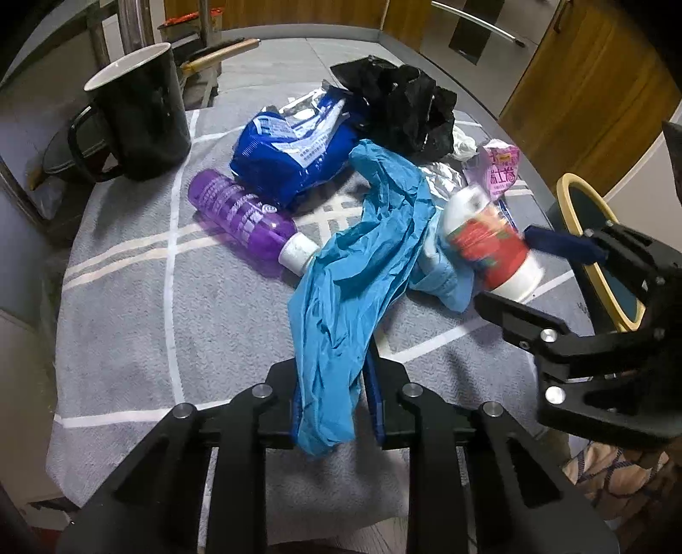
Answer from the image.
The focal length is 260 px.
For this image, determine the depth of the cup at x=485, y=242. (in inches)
Approx. 5.2 in
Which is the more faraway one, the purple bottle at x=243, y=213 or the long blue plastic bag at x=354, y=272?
The purple bottle
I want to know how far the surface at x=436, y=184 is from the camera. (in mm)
Approx. 213 mm
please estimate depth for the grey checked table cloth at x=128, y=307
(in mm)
Approx. 139 mm
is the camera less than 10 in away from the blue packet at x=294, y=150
Yes
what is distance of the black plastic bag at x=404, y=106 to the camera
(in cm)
Approx. 15.8 cm
